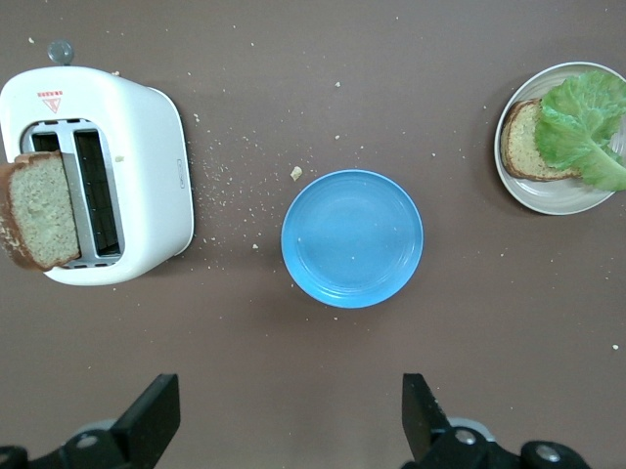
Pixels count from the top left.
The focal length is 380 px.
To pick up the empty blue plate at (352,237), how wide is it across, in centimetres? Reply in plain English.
The empty blue plate at (352,237) measures 19.9 centimetres across.
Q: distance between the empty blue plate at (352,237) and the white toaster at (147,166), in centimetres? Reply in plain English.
A string stretched from the empty blue plate at (352,237) to the white toaster at (147,166) would measure 28.5 centimetres.
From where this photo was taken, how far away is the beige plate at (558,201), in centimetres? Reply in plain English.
Seen from the camera, the beige plate at (558,201) lies at a depth of 52.8 centimetres.
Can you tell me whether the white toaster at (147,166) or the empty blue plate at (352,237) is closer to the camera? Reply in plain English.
Comparing the white toaster at (147,166) with the empty blue plate at (352,237), the nearer to the camera is the white toaster.
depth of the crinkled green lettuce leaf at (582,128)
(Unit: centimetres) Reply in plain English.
Along the camera's viewing axis, the crinkled green lettuce leaf at (582,128) is 47.1 centimetres out.
